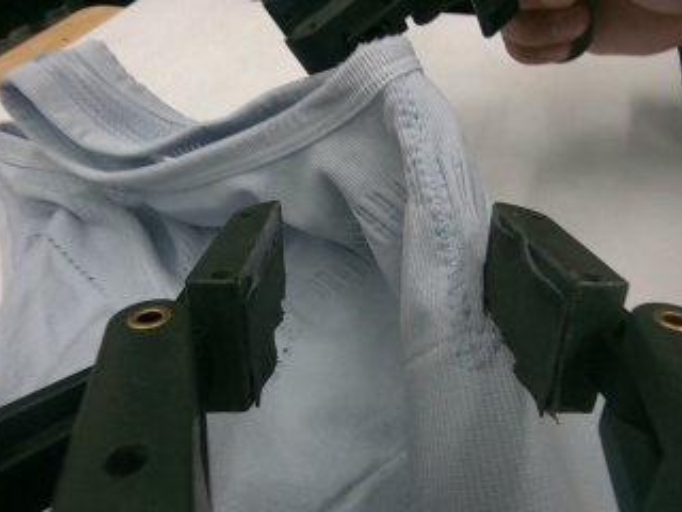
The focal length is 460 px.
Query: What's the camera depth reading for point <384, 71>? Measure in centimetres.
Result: roughly 12.4 cm
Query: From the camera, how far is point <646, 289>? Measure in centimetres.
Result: roughly 20.5 cm
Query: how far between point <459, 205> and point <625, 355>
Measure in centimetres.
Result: roughly 4.9 cm
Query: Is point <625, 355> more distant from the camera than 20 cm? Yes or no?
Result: no
